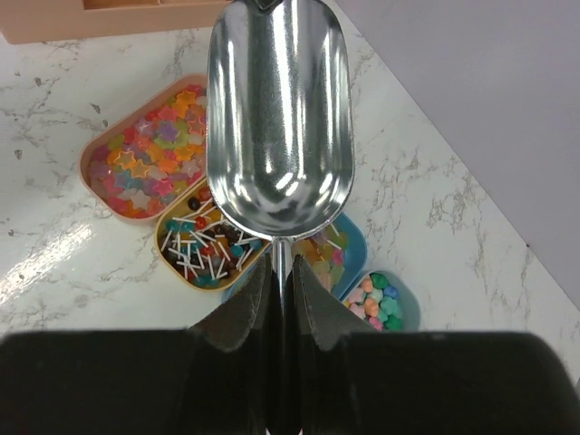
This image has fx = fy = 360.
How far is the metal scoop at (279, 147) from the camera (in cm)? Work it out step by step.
Real size ≈ 5.8 cm
Edge pixels: (207, 147), (352, 147)
Size in pixels = 352 - 207 = 145 px
Distance = focal length * real size / size in pixels = 360 * 5.8 / 145 = 14.4 cm
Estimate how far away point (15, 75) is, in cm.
37.8
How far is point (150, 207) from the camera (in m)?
0.38
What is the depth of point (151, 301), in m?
0.38
